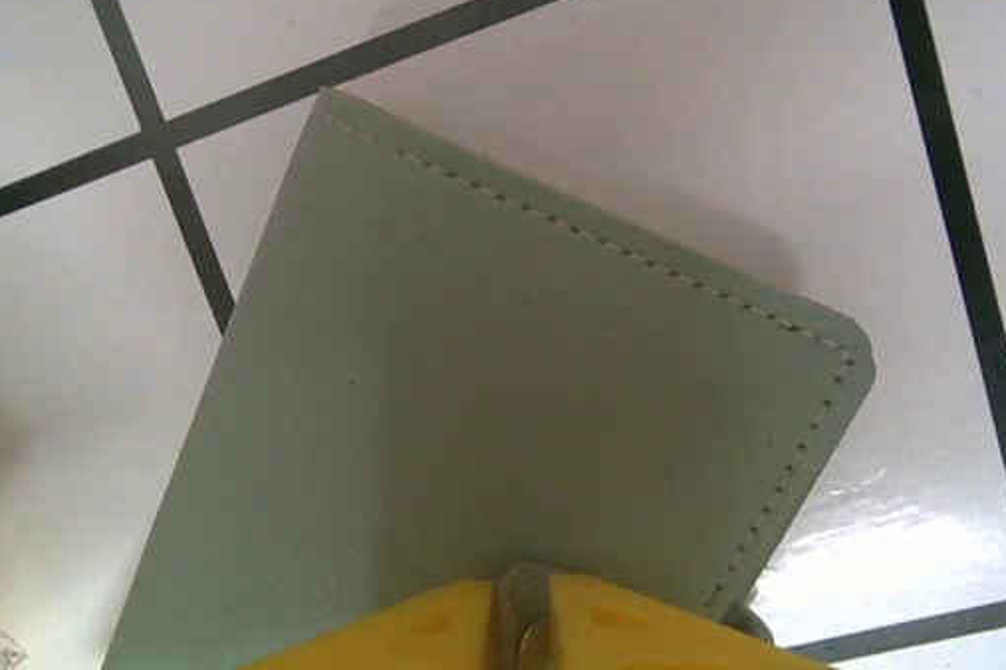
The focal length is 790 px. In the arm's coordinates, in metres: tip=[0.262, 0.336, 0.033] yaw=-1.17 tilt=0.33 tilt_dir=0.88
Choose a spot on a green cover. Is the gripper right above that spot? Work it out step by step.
Green cover: pixel (477, 375)
Going straight down, the gripper lands at: (524, 612)
Gap right in the image ≈ -0.005 m
Gap up in the image ≈ 0.028 m
Image right, in the arm's axes = (cos(yaw), sin(yaw)) = (cos(-1.17), sin(-1.17)) = (0.390, -0.921)
Image up, in the arm's axes = (-sin(yaw), cos(yaw)) = (0.921, 0.390)
Move = gap right × image right + gap up × image up = -0.005 × (0.390, -0.921) + 0.028 × (0.921, 0.390) = (0.024, 0.016) m
Target = tip + move = (0.262, 0.336) + (0.024, 0.016) = (0.286, 0.352) m
Distance to move = √(0.024² + 0.016²) = 0.029 m
Lined up (within 0.02 m)? 0.029 ≥ 0.02, so no
